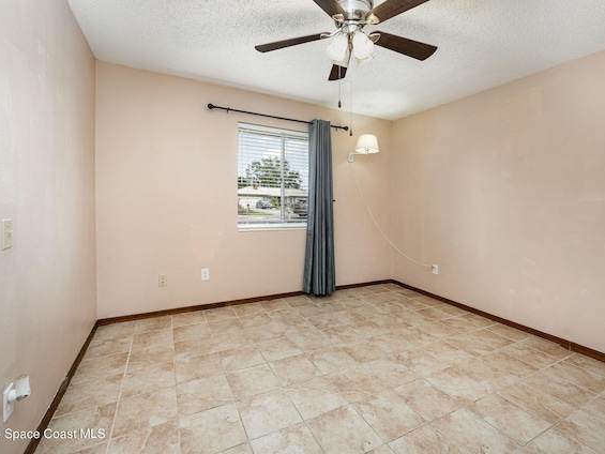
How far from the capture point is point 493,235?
2989mm

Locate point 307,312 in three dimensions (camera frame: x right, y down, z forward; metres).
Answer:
(0.06, 0.95, 3.13)

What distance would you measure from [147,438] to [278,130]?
3.08 metres

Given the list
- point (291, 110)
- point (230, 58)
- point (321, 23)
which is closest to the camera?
point (321, 23)

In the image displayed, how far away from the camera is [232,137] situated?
10.4 ft

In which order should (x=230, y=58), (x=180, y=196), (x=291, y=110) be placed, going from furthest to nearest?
(x=291, y=110), (x=180, y=196), (x=230, y=58)

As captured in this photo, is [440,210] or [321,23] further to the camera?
[440,210]

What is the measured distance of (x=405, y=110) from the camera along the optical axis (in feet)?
12.4

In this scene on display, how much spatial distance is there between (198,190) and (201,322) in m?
1.37

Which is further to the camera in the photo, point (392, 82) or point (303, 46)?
point (392, 82)

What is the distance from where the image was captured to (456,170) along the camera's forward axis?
334cm

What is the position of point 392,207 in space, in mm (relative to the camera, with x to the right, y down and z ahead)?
(1364, -301, 4262)

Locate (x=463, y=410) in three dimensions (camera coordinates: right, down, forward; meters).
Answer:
(0.94, 1.07, 1.63)

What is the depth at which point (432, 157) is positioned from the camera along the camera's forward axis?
3639 millimetres

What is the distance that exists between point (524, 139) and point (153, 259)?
383 centimetres

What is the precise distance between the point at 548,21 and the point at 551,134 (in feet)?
3.23

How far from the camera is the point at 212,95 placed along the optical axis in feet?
10.0

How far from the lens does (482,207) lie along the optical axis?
10.1 ft

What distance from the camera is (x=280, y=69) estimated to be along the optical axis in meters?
2.68

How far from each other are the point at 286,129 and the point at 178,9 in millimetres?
1725

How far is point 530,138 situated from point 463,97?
3.09 feet

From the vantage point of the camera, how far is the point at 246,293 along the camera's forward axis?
3.36m
